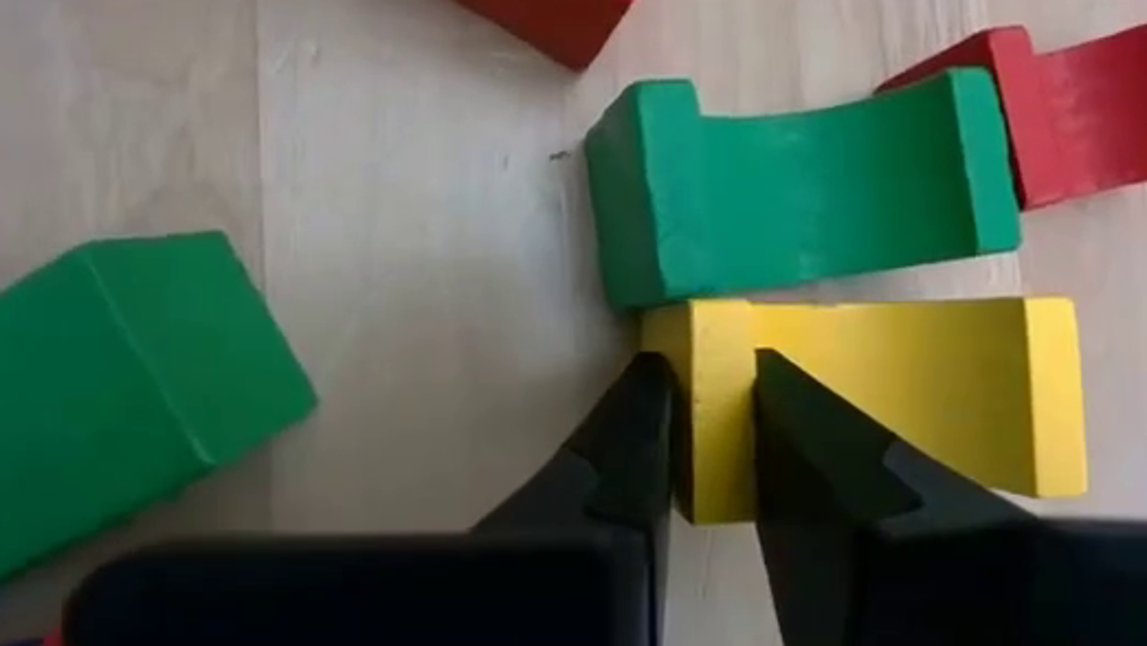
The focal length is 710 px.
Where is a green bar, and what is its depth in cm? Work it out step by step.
Pixel: (86, 401)
Endpoints: (5, 289), (123, 515)
Size in the image = sqrt((123 - 5)**2 + (515 - 289)**2) = 255 px
Physical size ~ 2.9 cm
Distance from the camera = focal length * physical size / size in the image = 710 * 2.9 / 255 = 8.1 cm
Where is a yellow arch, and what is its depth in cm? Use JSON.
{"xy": [713, 357], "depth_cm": 9.2}
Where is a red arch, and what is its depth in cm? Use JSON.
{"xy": [1119, 91], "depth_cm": 13.6}
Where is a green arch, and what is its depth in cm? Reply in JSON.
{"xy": [800, 192], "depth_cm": 11.3}
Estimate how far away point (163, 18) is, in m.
0.104
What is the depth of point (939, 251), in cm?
11.0
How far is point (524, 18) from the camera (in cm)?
11.2
